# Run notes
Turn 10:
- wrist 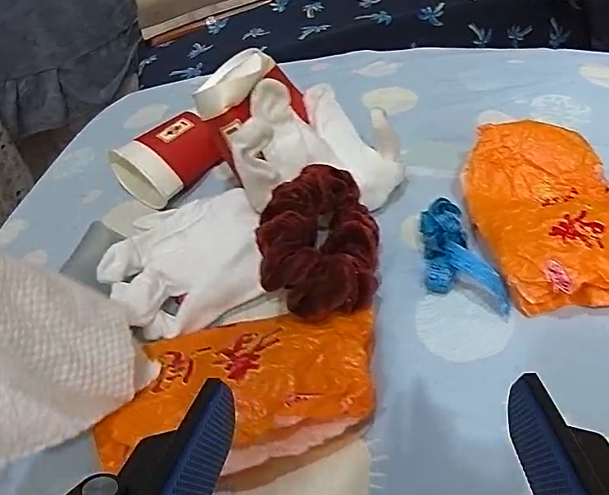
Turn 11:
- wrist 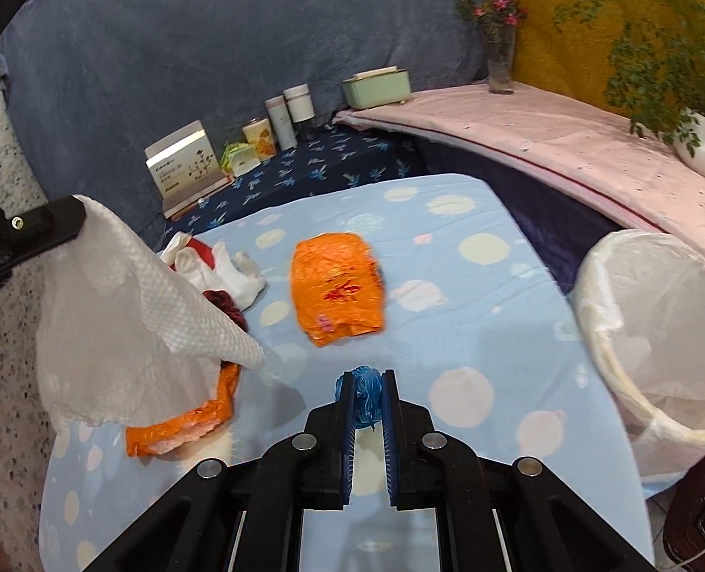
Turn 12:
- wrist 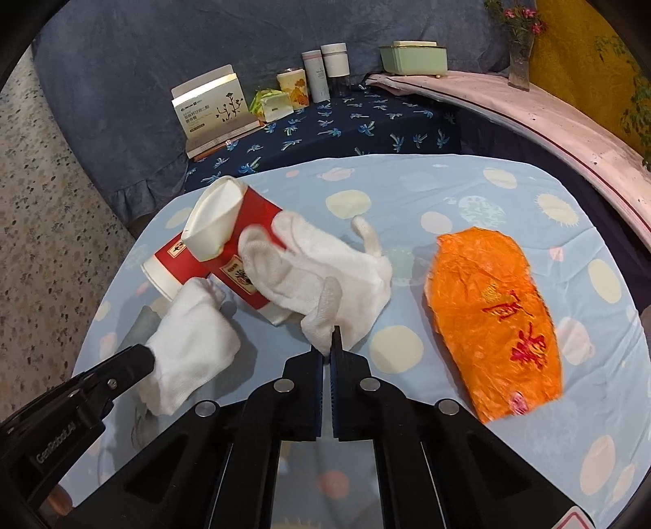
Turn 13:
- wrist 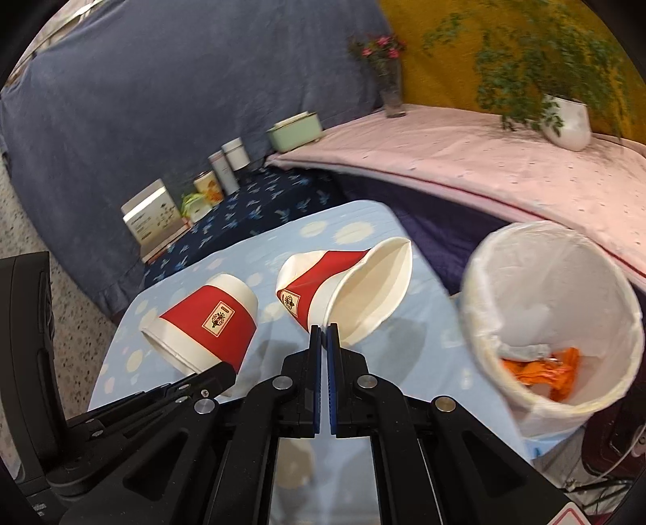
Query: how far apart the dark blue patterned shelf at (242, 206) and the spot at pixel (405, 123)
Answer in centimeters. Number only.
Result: 65.1
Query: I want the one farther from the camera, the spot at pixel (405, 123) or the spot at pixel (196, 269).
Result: spot at pixel (405, 123)
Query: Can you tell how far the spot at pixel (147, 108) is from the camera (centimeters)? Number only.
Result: 60.1
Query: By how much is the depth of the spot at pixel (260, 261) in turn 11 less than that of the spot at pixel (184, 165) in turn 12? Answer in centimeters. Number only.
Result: 26.2
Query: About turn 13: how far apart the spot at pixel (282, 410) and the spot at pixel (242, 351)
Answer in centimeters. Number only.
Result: 12.6
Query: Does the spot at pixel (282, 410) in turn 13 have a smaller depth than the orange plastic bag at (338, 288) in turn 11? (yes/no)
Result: Yes.
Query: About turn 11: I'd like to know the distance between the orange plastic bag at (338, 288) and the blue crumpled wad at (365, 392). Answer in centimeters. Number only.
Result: 17.0
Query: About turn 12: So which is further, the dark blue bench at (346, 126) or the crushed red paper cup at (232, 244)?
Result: dark blue bench
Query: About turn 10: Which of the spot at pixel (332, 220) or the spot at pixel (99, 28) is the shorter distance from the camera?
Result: spot at pixel (332, 220)
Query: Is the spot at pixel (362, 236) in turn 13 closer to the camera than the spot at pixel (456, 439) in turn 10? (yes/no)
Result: No.
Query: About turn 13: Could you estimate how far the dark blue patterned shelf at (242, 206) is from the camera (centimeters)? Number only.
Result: 77.8
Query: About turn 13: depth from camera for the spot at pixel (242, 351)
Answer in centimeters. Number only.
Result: 18.4
